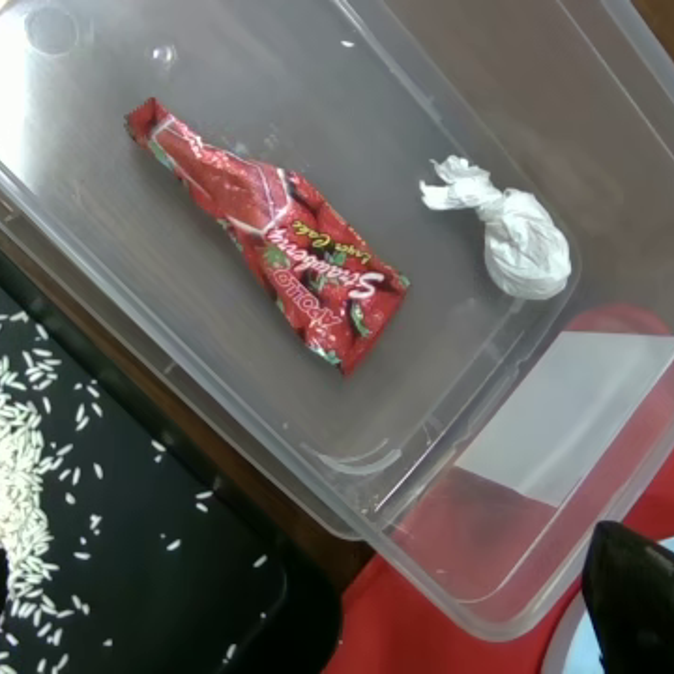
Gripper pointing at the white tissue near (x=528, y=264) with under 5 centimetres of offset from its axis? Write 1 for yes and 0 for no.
0
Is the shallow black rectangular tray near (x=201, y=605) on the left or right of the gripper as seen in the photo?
Left!
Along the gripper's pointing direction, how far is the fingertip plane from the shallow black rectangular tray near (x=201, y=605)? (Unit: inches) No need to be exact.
Still 4 inches.
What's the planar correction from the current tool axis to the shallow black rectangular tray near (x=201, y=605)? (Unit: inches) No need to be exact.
Move 1 inch left and 5 inches down.
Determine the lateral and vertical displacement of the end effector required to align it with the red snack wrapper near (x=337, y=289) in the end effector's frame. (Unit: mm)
It's 19 millimetres right and 23 millimetres down.
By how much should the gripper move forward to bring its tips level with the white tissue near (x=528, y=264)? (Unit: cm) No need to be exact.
Estimated 19 centimetres.
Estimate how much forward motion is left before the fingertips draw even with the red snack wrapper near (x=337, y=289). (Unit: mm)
Close to 172 millimetres.
